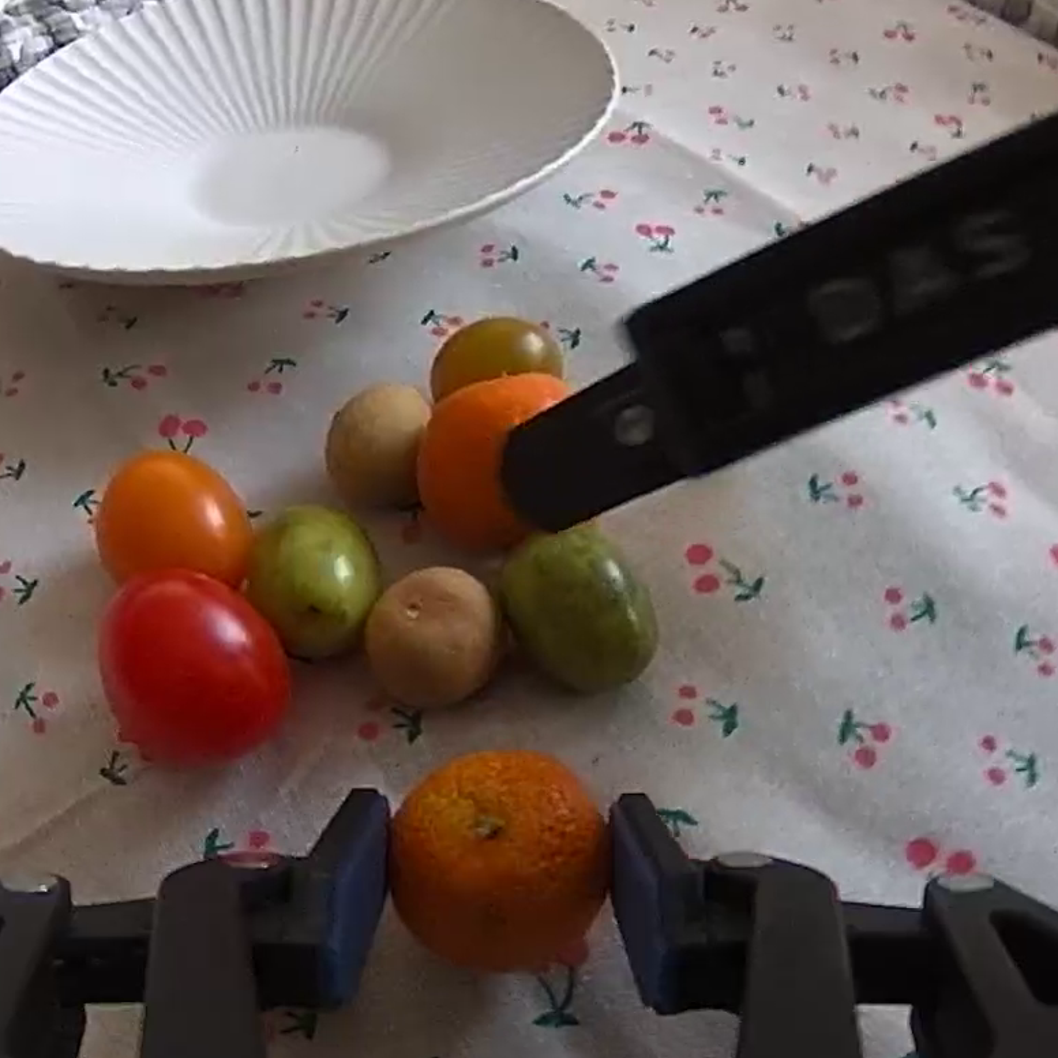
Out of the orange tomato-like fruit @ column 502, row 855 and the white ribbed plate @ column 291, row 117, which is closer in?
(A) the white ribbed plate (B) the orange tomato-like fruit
B

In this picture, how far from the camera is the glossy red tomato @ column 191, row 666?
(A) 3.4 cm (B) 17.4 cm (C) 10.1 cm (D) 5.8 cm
B

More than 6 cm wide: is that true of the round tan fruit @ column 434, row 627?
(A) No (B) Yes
A

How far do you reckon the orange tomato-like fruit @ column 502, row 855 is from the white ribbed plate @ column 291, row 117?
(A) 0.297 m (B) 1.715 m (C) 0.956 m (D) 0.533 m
A

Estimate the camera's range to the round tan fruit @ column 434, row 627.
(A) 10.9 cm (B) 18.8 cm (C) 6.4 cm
B

